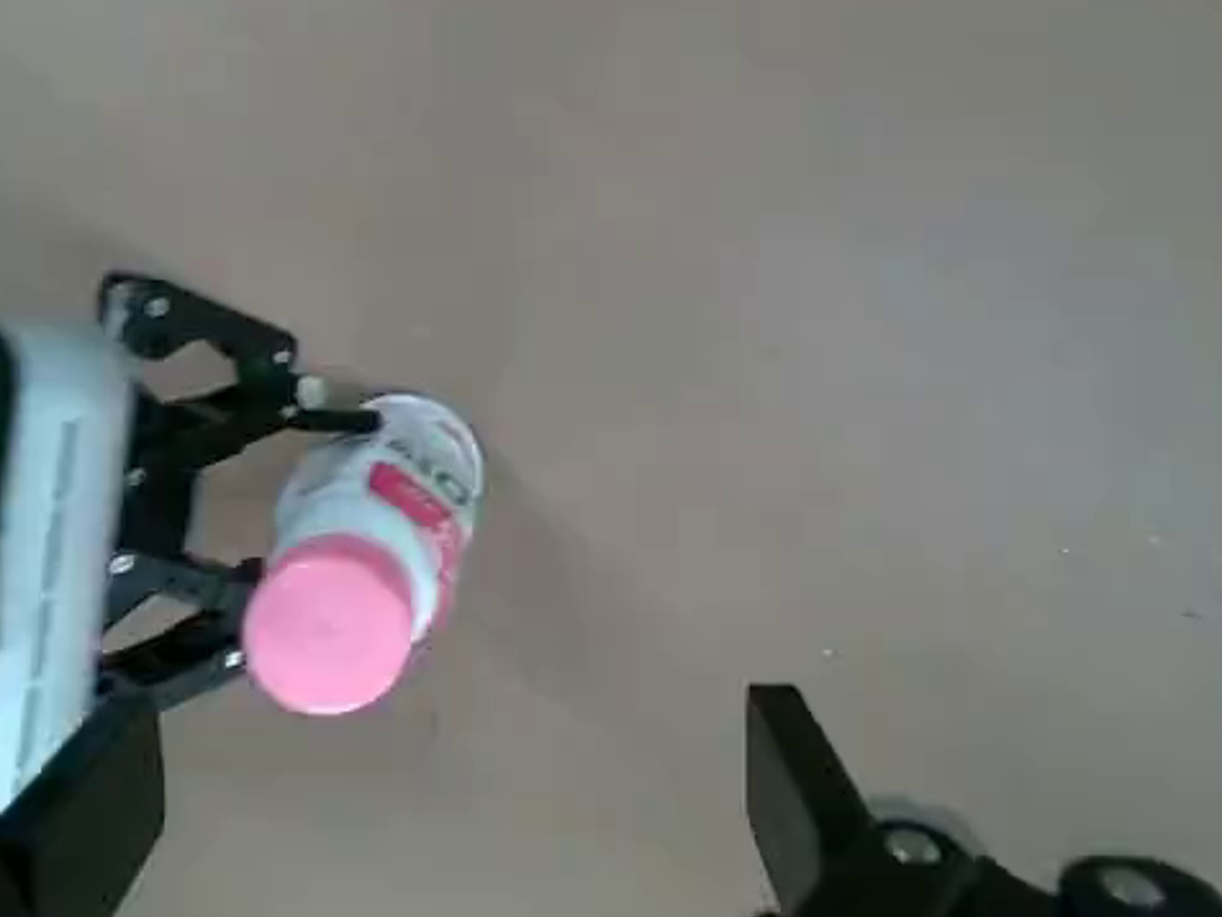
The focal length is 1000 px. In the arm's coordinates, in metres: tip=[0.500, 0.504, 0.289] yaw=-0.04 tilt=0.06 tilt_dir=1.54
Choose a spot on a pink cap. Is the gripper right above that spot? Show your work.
Pink cap: pixel (327, 612)
Where the gripper would land: (500, 439)
Error right in the picture ≈ -0.035 m
Error up in the picture ≈ -0.009 m
Picture right, in the arm's axes = (cos(yaw), sin(yaw)) = (cos(-0.04), sin(-0.04)) = (0.999, -0.040)
Picture up, in the arm's axes = (-sin(yaw), cos(yaw)) = (0.040, 0.999)
Move = error right · picture right + error up · picture up = -0.035 · (0.999, -0.040) + (-0.009) · (0.040, 0.999) = (-0.035, -0.008) m
Target = tip + move = (0.500, 0.504) + (-0.035, -0.008) = (0.465, 0.496) m
Distance to move = √((-0.035)² + (-0.008)²) = 0.036 m
Lined up (within 0.02 m)? 0.036 ≥ 0.02, so no
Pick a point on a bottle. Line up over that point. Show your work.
Bottle: pixel (378, 509)
Where the gripper would land: (500, 439)
Error right in the picture ≈ -0.027 m
Error up in the picture ≈ 0.007 m (as if seen from straight overhead; perspective puts the point's pixel below the landing spot)
Picture right, in the arm's axes = (cos(yaw), sin(yaw)) = (cos(-0.04), sin(-0.04)) = (0.999, -0.040)
Picture up, in the arm's axes = (-sin(yaw), cos(yaw)) = (0.040, 0.999)
Move = error right · picture right + error up · picture up = -0.027 · (0.999, -0.040) + 0.007 · (0.040, 0.999) = (-0.027, 0.008) m
Target = tip + move = (0.500, 0.504) + (-0.027, 0.008) = (0.473, 0.512) m
Distance to move = √((-0.027)² + 0.008²) = 0.028 m
Already lined up (within 0.02 m)? 0.028 ≥ 0.02, so no
